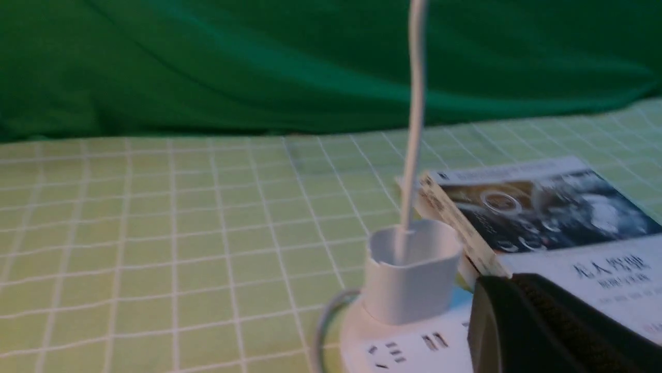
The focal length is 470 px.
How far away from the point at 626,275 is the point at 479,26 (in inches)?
14.24

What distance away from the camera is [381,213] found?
505 millimetres

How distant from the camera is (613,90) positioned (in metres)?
0.704

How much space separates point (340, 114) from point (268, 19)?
0.496ft

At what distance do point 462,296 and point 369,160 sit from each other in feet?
0.846

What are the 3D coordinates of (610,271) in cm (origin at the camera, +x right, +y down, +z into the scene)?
(22.5, 6.4, 38.2)

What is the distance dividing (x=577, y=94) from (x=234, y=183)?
51.7cm

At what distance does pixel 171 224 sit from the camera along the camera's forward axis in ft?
1.583

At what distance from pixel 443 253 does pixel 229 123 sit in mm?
378

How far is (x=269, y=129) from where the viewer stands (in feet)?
2.075

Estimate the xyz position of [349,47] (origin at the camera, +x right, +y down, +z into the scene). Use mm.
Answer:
(20, -183, 591)

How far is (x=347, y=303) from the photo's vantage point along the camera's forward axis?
40.4 cm

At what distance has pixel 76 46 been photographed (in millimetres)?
550

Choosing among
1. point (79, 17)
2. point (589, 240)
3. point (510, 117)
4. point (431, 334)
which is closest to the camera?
point (431, 334)

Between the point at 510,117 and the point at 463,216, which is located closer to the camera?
the point at 463,216

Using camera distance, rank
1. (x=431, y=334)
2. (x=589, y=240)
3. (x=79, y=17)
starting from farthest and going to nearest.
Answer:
(x=79, y=17) > (x=589, y=240) > (x=431, y=334)

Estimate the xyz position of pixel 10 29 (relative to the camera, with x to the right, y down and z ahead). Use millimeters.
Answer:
(-367, -185, 529)

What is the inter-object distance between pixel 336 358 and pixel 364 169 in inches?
10.44

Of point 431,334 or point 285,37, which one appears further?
point 285,37

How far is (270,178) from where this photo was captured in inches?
21.75

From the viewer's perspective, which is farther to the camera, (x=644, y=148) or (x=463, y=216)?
(x=644, y=148)

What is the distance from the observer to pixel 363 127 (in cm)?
64.3

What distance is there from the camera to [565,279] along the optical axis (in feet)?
1.220
